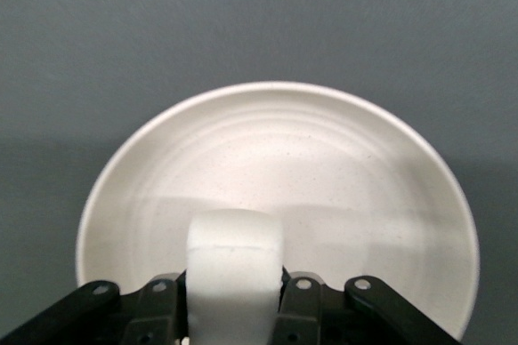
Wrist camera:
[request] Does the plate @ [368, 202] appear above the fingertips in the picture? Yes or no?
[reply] yes
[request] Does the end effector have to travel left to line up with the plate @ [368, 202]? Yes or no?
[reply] no
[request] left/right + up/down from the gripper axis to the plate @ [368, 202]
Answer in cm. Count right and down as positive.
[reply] (6.8, -2.8)
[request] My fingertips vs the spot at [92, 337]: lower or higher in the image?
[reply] higher
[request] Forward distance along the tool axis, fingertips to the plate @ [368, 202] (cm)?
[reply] 2.6
